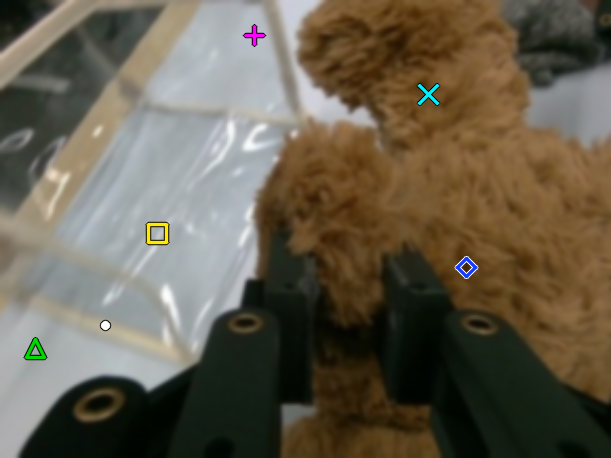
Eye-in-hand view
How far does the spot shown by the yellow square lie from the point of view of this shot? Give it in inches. 14.8 inches
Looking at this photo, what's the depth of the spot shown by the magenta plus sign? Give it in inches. 19.5 inches
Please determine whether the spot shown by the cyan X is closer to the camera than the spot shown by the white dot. yes
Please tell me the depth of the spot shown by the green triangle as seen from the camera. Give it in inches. 13.5 inches
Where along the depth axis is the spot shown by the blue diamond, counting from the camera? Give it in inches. 5.0 inches
